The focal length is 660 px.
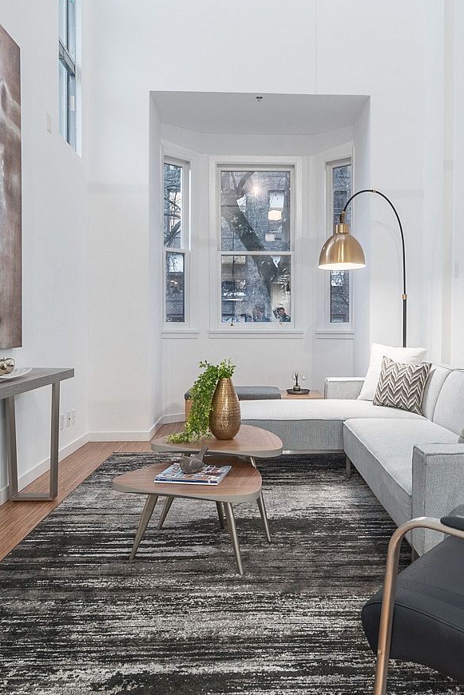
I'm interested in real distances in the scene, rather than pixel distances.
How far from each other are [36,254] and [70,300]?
89 cm

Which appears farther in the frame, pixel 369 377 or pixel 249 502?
pixel 369 377

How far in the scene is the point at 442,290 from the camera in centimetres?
504

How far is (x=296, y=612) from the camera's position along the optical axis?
7.47ft

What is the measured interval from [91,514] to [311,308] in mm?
3858

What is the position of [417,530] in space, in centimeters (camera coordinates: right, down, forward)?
(68, 68, 242)

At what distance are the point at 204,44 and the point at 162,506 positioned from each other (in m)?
3.95

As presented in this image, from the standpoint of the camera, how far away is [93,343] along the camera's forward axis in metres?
5.70

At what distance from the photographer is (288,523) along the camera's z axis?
10.7ft

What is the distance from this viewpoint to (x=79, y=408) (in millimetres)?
5376

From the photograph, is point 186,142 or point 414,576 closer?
point 414,576

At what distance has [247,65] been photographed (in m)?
5.58

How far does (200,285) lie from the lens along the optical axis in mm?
6846

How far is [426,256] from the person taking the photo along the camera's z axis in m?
5.50

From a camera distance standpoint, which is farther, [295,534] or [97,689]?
[295,534]

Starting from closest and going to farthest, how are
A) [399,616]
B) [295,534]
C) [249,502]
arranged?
[399,616] → [295,534] → [249,502]

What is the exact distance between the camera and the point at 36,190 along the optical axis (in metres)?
4.24

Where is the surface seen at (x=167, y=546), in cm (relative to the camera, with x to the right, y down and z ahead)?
(-28, 88, 297)

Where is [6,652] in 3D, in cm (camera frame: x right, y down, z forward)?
(-67, 92, 205)

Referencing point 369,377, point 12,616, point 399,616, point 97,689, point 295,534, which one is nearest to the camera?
point 399,616

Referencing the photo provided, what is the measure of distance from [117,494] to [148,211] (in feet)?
8.93

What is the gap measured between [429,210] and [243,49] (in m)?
2.08

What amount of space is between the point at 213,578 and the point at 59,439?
2452mm
